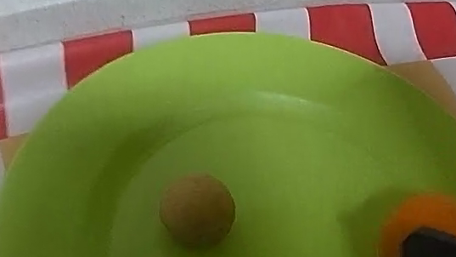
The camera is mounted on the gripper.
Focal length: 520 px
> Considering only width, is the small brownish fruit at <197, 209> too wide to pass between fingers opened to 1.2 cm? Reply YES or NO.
YES
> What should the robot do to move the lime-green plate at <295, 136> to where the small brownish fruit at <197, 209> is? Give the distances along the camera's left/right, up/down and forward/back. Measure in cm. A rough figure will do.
4 left, 3 down, 5 back
